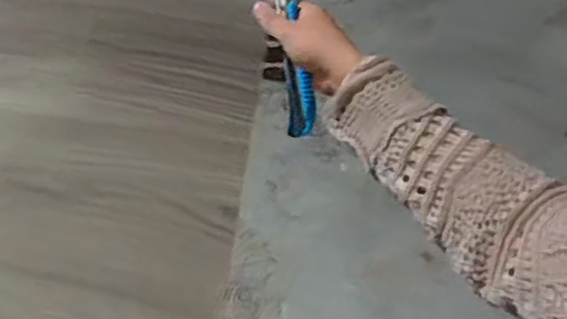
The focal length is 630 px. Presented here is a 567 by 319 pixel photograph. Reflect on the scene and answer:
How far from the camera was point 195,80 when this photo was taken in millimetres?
585

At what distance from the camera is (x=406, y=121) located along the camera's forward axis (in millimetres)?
525

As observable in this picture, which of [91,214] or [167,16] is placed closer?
[91,214]

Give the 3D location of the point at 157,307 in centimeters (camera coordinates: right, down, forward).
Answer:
(-9.3, 10.9, 45.9)

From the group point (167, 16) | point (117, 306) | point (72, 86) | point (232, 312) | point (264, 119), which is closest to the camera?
point (117, 306)

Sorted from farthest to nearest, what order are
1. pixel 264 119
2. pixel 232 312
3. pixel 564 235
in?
pixel 264 119 → pixel 232 312 → pixel 564 235

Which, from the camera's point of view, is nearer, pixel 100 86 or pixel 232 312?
pixel 100 86

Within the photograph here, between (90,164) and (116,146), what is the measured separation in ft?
0.09

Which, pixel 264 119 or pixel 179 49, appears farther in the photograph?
pixel 264 119

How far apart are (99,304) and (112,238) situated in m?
0.05

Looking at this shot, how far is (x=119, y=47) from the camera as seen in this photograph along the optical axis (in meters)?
0.59

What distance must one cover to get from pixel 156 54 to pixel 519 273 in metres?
0.35

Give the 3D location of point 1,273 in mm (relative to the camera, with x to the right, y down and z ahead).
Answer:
(-210, 85, 448)

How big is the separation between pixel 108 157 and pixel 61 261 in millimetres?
100

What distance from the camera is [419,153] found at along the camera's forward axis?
0.52 metres

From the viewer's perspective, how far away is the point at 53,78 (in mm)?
554

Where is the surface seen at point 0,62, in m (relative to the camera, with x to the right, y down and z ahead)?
(-0.259, -0.089, 0.552)

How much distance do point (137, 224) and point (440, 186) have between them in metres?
0.23

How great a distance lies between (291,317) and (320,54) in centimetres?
104.6

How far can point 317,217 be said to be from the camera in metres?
1.66

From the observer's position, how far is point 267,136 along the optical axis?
1787 mm

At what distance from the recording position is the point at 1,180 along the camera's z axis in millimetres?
489

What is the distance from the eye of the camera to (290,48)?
0.59 meters
